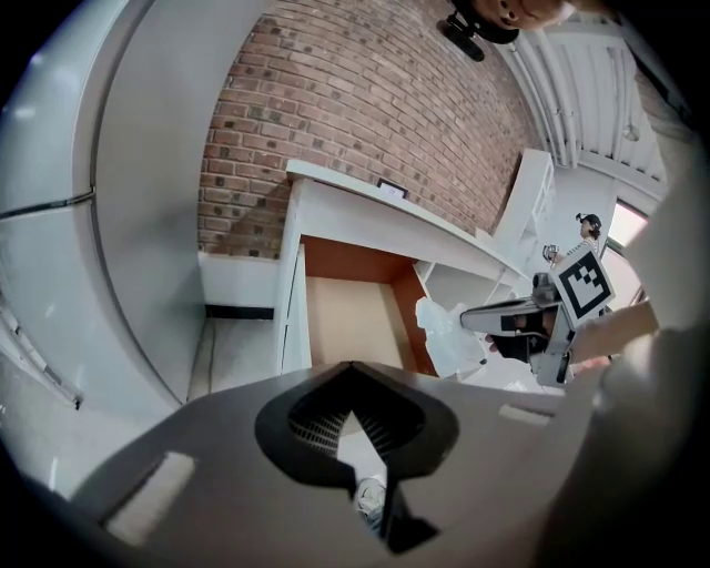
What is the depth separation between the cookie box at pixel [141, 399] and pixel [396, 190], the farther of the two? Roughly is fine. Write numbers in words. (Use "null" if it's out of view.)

null

